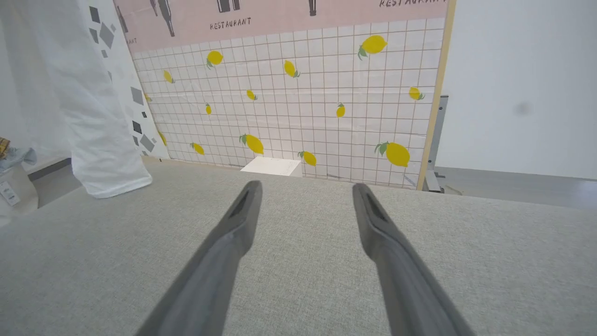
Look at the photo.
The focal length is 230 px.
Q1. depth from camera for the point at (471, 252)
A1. 23.6 cm

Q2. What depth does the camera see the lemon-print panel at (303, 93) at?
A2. 84.2 cm

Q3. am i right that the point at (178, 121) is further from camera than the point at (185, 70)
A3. Yes

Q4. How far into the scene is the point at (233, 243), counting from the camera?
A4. 7.5 cm

